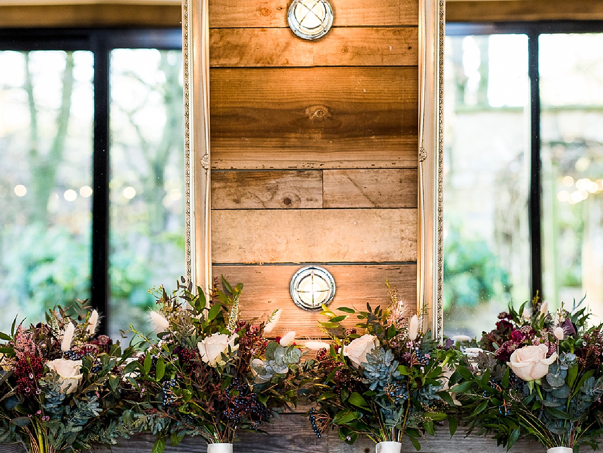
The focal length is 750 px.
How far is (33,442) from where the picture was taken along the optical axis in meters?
2.20

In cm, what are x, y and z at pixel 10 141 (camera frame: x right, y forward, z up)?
(-96, 250, 28)

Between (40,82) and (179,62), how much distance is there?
0.47 meters

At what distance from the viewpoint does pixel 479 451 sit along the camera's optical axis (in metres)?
2.45

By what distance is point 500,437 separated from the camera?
7.42 feet

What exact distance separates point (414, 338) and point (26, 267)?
129 cm

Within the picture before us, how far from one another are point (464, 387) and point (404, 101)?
0.93 m

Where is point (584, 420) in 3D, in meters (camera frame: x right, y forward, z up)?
(0.84, 2.22, -0.57)

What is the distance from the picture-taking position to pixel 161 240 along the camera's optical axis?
247 cm

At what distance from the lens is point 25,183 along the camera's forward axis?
2499mm

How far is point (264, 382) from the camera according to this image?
7.05ft

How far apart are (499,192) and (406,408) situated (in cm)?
78

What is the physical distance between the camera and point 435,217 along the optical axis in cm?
242

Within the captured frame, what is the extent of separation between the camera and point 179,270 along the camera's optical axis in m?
2.47

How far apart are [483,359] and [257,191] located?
2.92 feet

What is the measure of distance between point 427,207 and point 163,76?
0.96 metres

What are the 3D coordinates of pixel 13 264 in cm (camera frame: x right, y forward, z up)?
(-95, 249, -12)

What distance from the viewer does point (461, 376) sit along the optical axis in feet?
7.23
